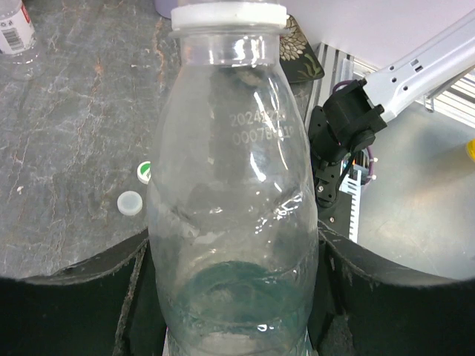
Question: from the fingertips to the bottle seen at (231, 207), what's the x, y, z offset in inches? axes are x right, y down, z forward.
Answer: 0.0, -0.4, -2.9

